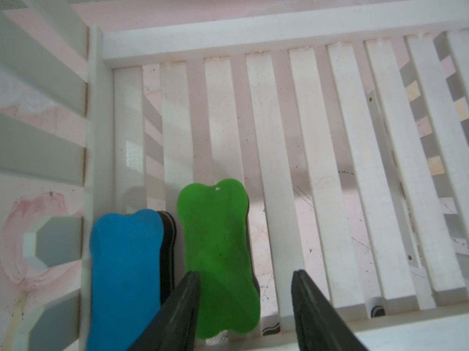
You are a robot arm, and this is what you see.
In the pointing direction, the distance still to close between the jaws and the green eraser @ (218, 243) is 0.4 inches.
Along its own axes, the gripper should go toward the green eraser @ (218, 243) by 0.6 inches left and 0.5 inches up.
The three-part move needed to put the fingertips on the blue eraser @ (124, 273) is 2.4 inches left, 0.0 inches up and 0.1 inches forward.
